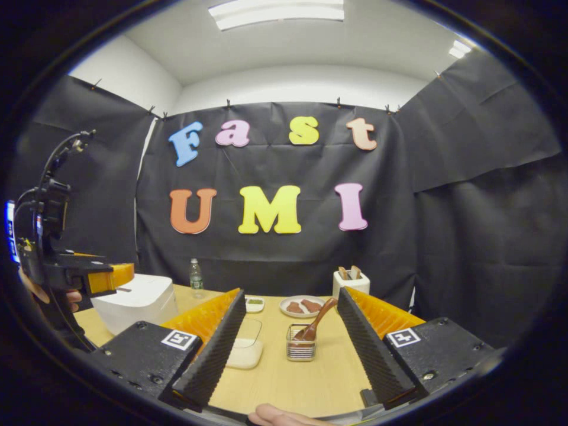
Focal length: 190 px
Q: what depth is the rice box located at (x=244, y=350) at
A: I'd say 32.3 centimeters.
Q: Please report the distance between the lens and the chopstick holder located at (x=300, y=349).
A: It's about 35.7 centimeters away.
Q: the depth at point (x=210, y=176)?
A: The camera is 112.9 centimeters from point (x=210, y=176).
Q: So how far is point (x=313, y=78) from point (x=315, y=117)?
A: Roughly 94.1 centimeters in a straight line.
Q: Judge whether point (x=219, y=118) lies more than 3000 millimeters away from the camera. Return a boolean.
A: false
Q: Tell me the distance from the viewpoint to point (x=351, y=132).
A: Estimated at 118.1 centimeters.
